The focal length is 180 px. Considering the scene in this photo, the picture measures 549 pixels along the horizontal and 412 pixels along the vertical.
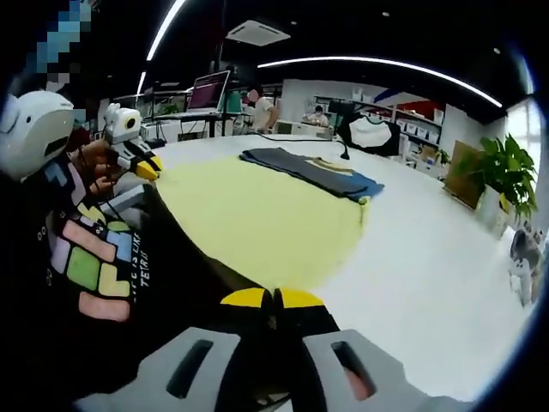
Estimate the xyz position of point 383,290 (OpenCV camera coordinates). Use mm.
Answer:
(98, 75, 124)

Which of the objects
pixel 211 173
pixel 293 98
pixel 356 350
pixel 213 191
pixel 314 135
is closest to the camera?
pixel 356 350

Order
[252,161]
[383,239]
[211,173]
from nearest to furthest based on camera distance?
[383,239]
[211,173]
[252,161]

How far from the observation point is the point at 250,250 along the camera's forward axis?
0.528ft

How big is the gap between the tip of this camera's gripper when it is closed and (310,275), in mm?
24

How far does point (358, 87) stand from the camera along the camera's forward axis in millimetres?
4080

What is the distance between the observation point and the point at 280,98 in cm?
580.1

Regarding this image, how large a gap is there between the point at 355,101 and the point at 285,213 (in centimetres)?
556.1

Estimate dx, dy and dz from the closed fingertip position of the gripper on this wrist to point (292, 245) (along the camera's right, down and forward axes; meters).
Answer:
(0.009, -0.016, 0.045)

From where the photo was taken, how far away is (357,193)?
29.9 centimetres

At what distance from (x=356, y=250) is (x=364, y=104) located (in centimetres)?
557.5

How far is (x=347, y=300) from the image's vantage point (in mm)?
118

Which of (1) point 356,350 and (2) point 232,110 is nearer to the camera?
(1) point 356,350

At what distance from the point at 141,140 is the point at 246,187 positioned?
0.28m

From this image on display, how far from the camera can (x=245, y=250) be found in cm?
16.0

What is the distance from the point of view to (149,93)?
2974mm

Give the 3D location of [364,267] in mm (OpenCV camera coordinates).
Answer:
(89, 59, 151)

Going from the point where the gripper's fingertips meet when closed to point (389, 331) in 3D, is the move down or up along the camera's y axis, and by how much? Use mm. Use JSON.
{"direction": "down", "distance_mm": 38}

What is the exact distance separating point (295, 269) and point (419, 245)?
0.18m

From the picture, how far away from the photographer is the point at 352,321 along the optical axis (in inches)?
3.97

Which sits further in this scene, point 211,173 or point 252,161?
point 252,161

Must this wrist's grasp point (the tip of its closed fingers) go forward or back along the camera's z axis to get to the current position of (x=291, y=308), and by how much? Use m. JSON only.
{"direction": "back", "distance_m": 0.048}

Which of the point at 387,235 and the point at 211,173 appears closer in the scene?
the point at 387,235

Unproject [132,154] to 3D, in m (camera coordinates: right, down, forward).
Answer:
(-0.270, -0.098, 0.263)

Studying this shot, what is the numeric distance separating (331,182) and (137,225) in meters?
0.36

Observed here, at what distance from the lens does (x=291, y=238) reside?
0.18 meters

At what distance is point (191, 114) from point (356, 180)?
75.5cm
